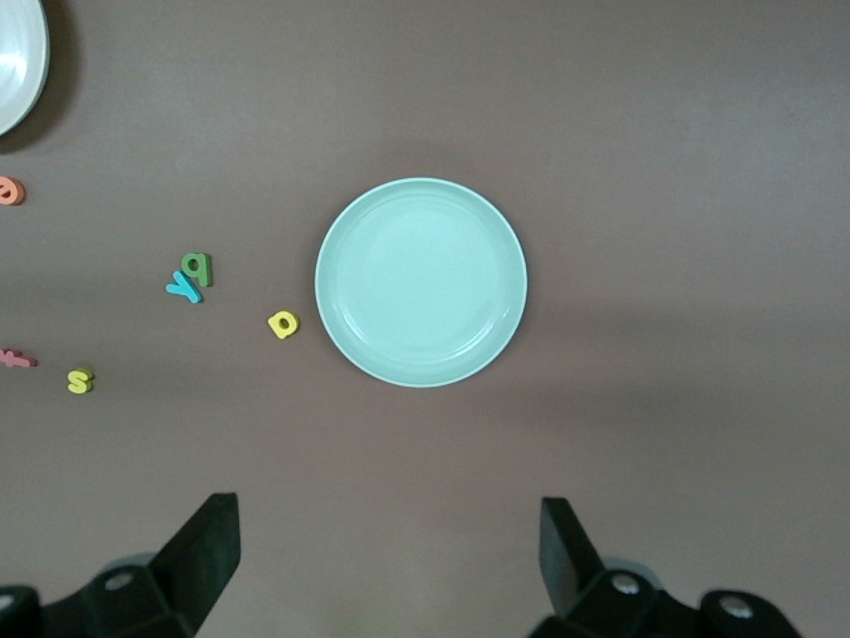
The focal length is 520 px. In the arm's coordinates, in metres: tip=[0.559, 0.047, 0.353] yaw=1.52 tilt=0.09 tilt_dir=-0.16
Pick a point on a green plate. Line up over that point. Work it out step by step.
Green plate: at (421, 282)
Spot straight below the gripper: (417, 307)
Error right in the picture: about 0.005 m
Error up in the picture: about 0.024 m
Picture right, in the arm's axes = (cos(yaw), sin(yaw)) = (cos(1.52), sin(1.52)) = (0.051, 0.999)
Picture up, in the arm's axes = (-sin(yaw), cos(yaw)) = (-0.999, 0.051)
Move = error right * picture right + error up * picture up = 0.005 * (0.051, 0.999) + 0.024 * (-0.999, 0.051) = (-0.024, 0.006) m
Target = tip + move = (0.559, 0.047) + (-0.024, 0.006) = (0.535, 0.053) m
Distance to move = sqrt((-0.024)^2 + 0.006^2) = 0.025 m
Lined up already (within 0.02 m)? 0.025 >= 0.02, so no
